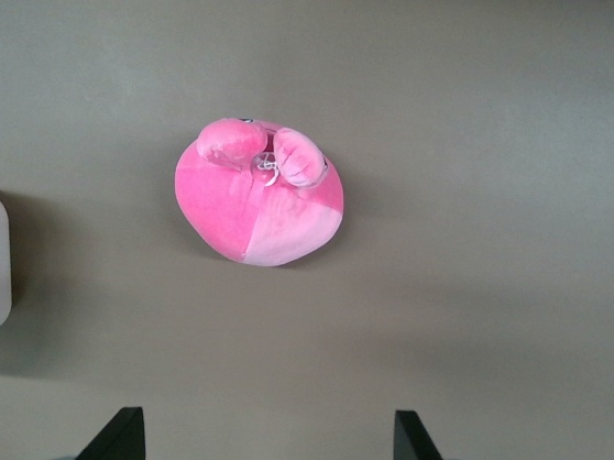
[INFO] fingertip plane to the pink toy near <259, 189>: 23 cm
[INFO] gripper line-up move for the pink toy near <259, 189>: left: 3 cm / up: 10 cm
